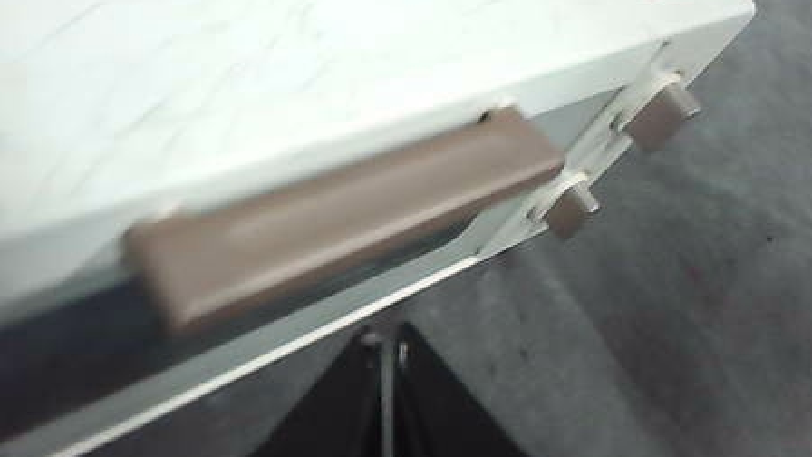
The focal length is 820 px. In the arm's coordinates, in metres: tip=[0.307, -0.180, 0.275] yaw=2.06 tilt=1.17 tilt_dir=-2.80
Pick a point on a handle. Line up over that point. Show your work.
Handle: at (341, 222)
Going straight down, the gripper lands at: (316, 438)
Error right in the picture ≈ 0.005 m
Error up in the picture ≈ 0.063 m
Picture right, in the arm's axes = (cos(yaw), sin(yaw)) = (cos(2.06), sin(2.06)) = (-0.470, 0.883)
Picture up, in the arm's axes = (-sin(yaw), cos(yaw)) = (-0.883, -0.470)
Move = error right × picture right + error up × picture up = 0.005 × (-0.470, 0.883) + 0.063 × (-0.883, -0.470) = (-0.058, -0.025) m
Target = tip + move = (0.307, -0.180) + (-0.058, -0.025) = (0.249, -0.205) m
Length of the move = √((-0.058)² + (-0.025)²) = 0.063 m
Lined up before the move (within 0.02 m)? 0.063 ≥ 0.02, so no
